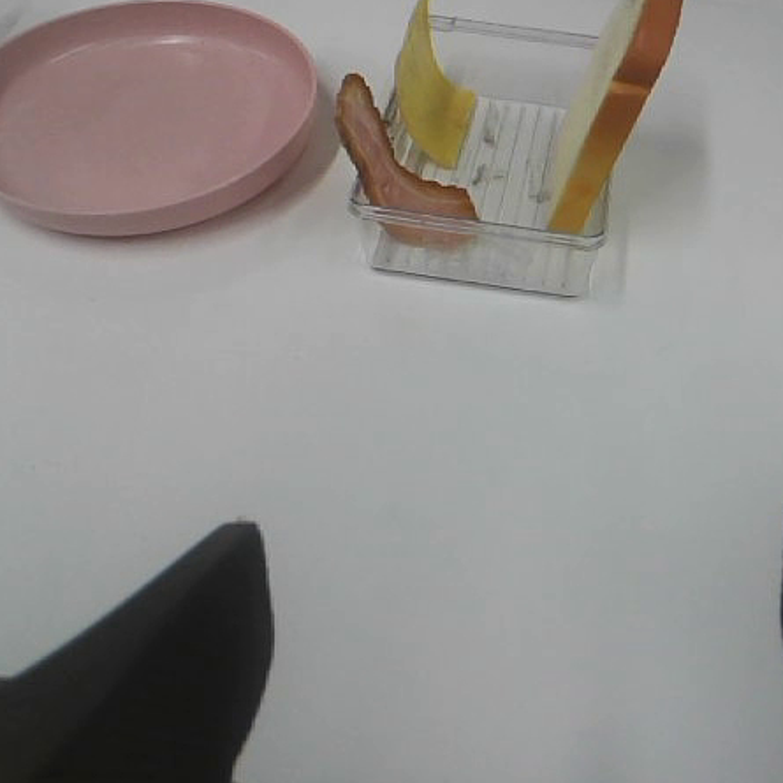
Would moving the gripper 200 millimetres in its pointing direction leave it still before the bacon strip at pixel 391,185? Yes.
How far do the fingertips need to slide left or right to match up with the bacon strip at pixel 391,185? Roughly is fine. Left 6 centimetres.
